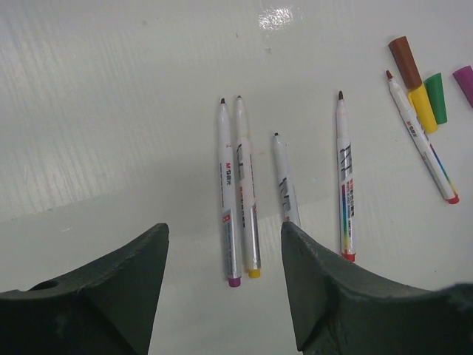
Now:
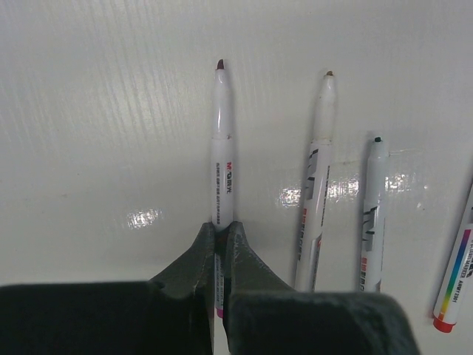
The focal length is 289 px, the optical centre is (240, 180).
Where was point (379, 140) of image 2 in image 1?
[277, 134]
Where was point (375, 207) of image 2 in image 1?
[285, 178]
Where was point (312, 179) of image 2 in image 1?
[242, 164]
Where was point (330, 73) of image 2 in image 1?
[239, 96]
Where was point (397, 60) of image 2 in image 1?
[276, 86]
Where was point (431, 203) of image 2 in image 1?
[319, 172]
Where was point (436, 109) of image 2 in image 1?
[305, 112]
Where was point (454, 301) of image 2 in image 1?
[349, 236]
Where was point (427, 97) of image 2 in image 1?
[298, 106]
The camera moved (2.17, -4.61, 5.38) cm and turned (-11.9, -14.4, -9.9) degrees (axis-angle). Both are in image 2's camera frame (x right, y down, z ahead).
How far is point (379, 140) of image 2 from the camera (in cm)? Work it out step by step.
Match in image 1: (277, 134)
Lens distortion: small
With the camera's turn undone = (277, 134) rotated by (11.9, 14.4, 9.9) degrees = (374, 78)
Disparity in y = 78 - 140 = -62 px
Pixels from centre = 78 - 180 = -102 px
Depth = (focal length · move down - pixels from centre · move ahead) / disparity = (289 · (-4.61) - (-102) · 5.38) / (-62) = (-1332.29 - (-548.76)) / (-62) = -783.53 / (-62) = 12.6 cm
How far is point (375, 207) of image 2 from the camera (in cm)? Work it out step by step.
Match in image 1: (285, 178)
Lens distortion: small
With the camera's turn undone = (285, 178) rotated by (11.9, 14.4, 9.9) degrees = (371, 130)
Disparity in y = 130 - 207 = -77 px
Pixels from centre = 130 - 180 = -50 px
Depth = (focal length · move down - pixels from centre · move ahead) / disparity = (289 · (-4.61) - (-50) · 5.38) / (-77) = (-1332.29 - (-269)) / (-77) = -1063.29 / (-77) = 13.8 cm
